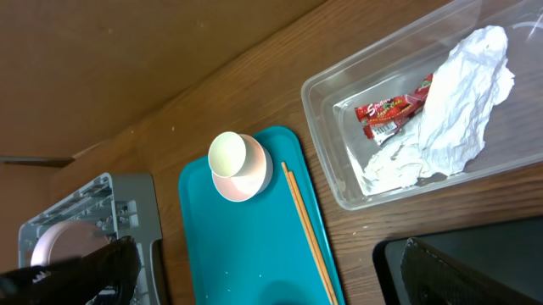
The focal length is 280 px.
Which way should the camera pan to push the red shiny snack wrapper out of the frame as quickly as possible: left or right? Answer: left
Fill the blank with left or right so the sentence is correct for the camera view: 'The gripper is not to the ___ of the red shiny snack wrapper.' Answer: right
